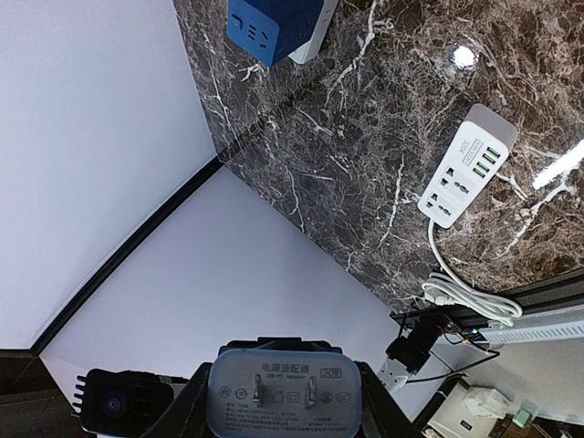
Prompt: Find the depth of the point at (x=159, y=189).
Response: approximately 875 millimeters

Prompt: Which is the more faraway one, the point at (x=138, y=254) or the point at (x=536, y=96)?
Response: the point at (x=138, y=254)

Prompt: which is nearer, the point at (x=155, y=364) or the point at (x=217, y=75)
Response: the point at (x=217, y=75)

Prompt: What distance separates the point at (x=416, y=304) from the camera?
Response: approximately 648 millimeters

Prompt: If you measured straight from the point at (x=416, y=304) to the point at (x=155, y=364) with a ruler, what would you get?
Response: approximately 732 millimeters

